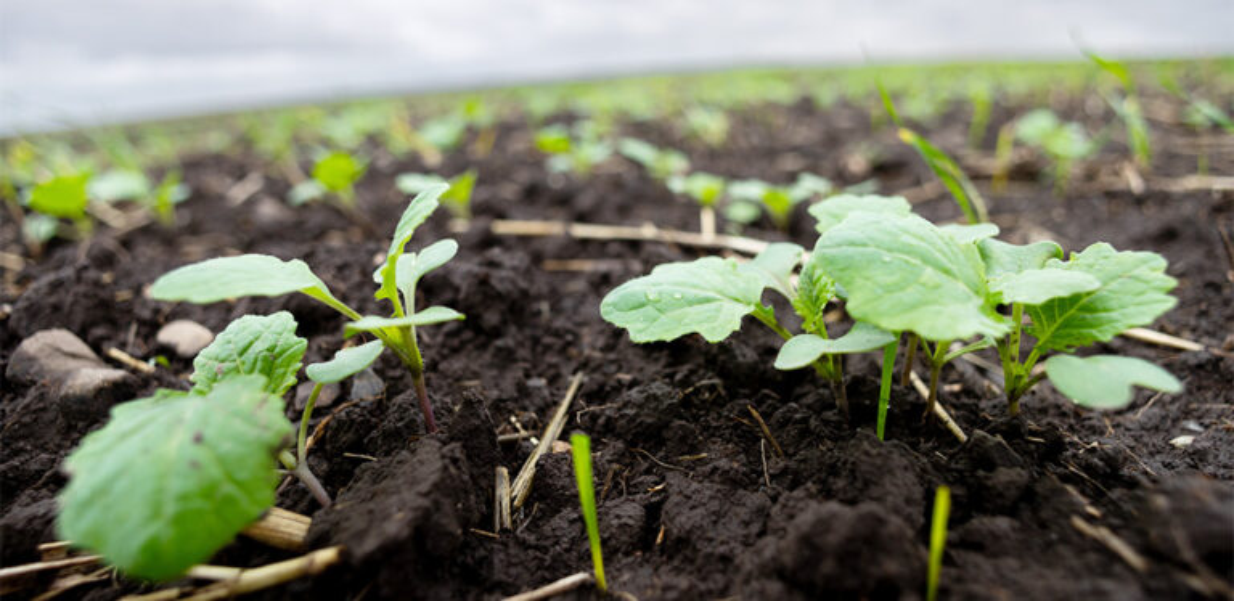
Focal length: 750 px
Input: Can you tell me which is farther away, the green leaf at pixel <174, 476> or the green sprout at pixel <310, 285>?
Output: green sprout
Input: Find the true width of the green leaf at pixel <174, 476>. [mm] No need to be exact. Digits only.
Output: 32
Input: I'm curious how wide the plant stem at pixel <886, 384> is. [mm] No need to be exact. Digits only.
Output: 3
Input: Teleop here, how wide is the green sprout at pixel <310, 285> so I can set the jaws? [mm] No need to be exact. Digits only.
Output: 68
